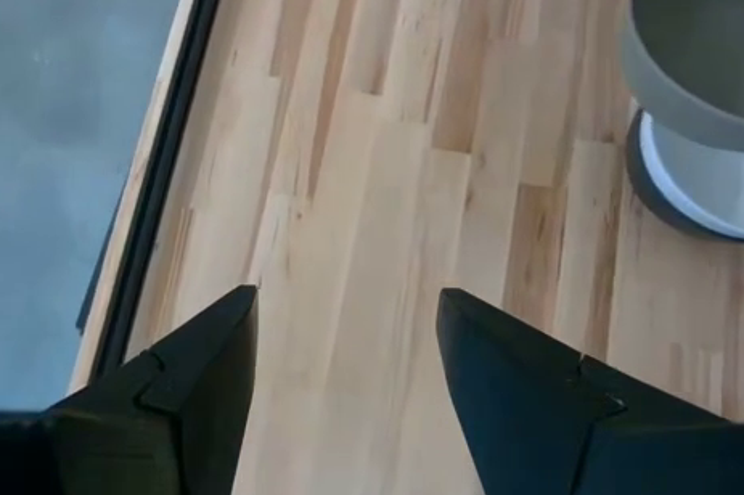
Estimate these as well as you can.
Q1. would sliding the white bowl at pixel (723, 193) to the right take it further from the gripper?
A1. Yes

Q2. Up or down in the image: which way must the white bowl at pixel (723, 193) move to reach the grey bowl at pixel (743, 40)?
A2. Up

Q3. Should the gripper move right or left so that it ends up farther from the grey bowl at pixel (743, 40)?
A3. Left

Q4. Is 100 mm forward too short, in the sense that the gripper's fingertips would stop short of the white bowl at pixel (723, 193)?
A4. Yes

